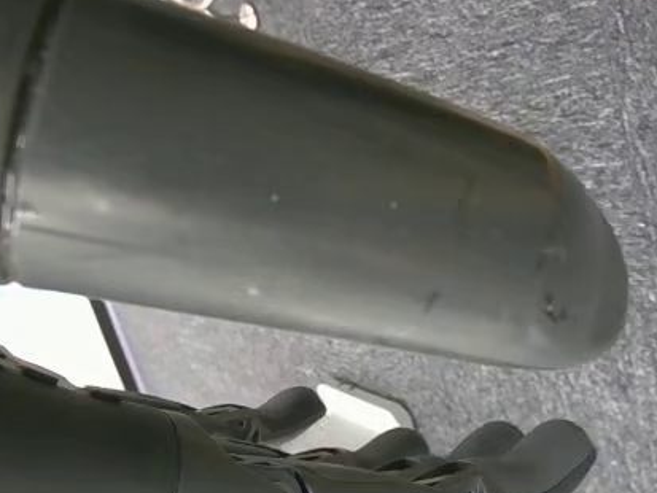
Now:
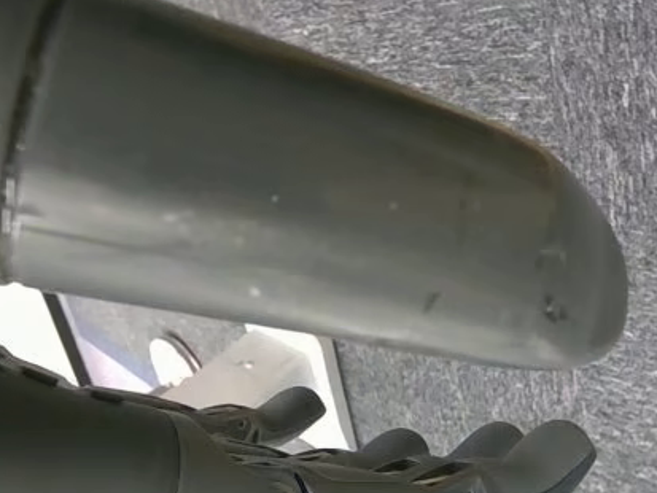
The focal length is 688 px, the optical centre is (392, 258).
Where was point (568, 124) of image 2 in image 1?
[648, 189]
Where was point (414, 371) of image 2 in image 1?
hidden
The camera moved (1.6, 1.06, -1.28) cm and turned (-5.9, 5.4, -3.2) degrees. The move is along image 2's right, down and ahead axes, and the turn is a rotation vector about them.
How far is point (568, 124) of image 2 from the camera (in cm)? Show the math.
In image 1: (648, 189)
Lens distortion: small
Corrected for the turn = (648, 189) rotated by (5.9, -5.4, 3.2) degrees = (585, 132)
Disparity in x = 585 - 568 = 17 px
Pixels from centre = 585 - 392 = 193 px
Depth = (focal length * move right - pixels from centre * move ahead) / disparity = (688 * 1.6 - 193 * (-1.28)) / 17 = (1100.8 - (-247.04)) / 17 = 1347.84 / 17 = 79.3 cm
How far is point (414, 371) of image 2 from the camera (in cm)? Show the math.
In image 1: hidden, so can't triangulate
Estimated depth ~ 124.1 cm
